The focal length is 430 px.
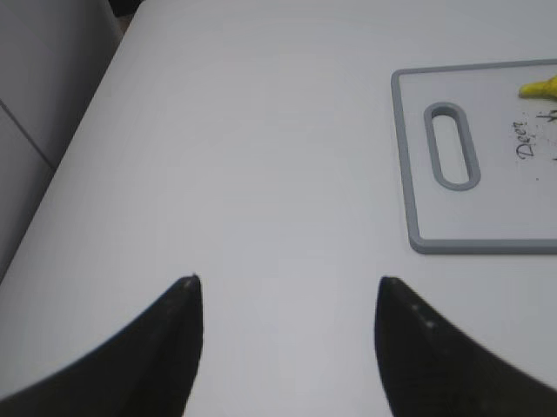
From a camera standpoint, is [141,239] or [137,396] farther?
[141,239]

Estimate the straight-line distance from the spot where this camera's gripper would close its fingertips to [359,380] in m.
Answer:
0.22

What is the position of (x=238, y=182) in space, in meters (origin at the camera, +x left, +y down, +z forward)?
(0.043, -0.013, 0.436)

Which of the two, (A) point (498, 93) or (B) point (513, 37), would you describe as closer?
(A) point (498, 93)

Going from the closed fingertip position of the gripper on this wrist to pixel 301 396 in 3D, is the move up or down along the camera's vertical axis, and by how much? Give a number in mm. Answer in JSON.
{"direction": "down", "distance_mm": 113}

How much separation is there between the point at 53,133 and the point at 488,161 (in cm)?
48.7

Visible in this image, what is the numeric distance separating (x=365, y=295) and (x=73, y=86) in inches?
18.44

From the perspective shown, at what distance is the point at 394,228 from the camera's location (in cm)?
38.1

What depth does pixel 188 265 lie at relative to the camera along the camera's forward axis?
388 millimetres

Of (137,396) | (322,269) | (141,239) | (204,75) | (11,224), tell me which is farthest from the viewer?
(204,75)

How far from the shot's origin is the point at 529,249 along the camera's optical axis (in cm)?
34.9

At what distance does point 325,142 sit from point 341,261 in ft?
0.46

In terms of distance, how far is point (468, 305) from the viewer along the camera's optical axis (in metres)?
0.33

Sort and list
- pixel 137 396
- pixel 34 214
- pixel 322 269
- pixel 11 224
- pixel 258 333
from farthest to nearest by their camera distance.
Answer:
pixel 34 214 → pixel 11 224 → pixel 322 269 → pixel 258 333 → pixel 137 396

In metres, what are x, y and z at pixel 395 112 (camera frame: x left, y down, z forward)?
(-0.122, -0.089, 0.457)

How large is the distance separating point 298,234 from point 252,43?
304mm

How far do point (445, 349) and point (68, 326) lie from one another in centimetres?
36.5

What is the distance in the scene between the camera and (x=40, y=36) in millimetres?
509

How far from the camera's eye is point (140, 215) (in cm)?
43.0

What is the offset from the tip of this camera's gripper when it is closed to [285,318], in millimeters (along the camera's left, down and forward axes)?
(-2, 67, 226)

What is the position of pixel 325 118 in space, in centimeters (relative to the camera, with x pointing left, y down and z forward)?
(-4.8, -8.5, 47.1)

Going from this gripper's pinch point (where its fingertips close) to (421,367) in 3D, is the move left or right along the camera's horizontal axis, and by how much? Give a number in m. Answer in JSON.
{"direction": "right", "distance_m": 0.030}

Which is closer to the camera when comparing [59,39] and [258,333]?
[258,333]

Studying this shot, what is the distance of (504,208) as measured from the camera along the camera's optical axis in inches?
14.67

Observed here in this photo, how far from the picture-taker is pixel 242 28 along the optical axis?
0.60m

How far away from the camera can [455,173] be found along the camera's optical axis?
0.40m

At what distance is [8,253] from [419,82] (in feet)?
1.54
